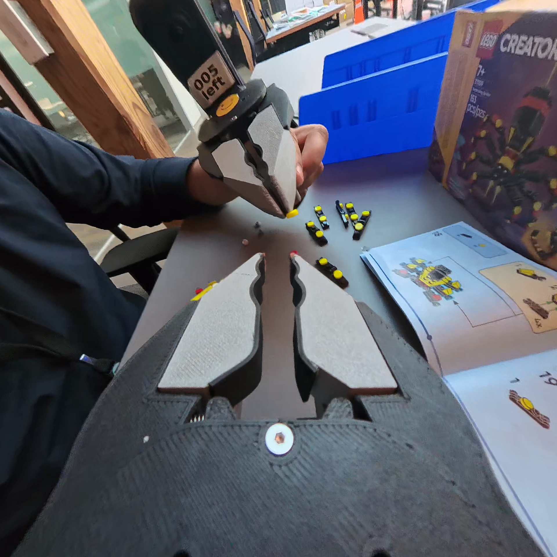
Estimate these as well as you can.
Which is nearer to the camera, would you say: the small yellow round stud at (291, 213) or point (242, 13)?
Should be the small yellow round stud at (291, 213).
Give me the depth of the open instruction booklet at (452, 286). (in cm)
About 17.4 cm from the camera.
Along the viewing direction, how far away is the purple set box at (497, 135), in cm?
Depth: 17.9 cm.
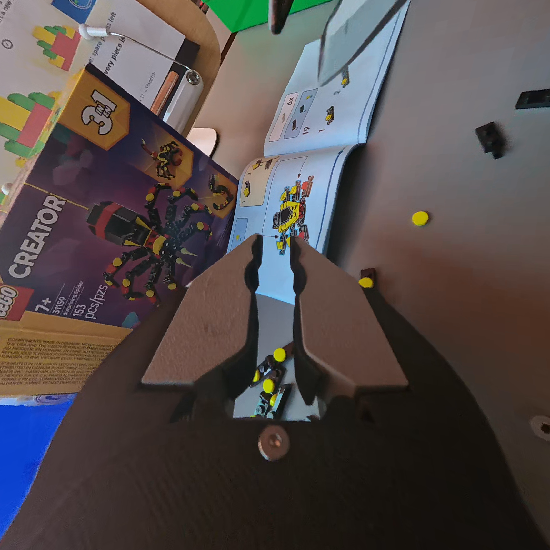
Which is nearer to the camera, would you say: the yellow round tile at (420, 218) or the lego box at (102, 237)?
Should be the yellow round tile.
Give me the depth of the open instruction booklet at (319, 113). (in cm)
About 21.4 cm from the camera.
Along the viewing direction, how far away is point (299, 64), in cm?
Depth: 25.7 cm.
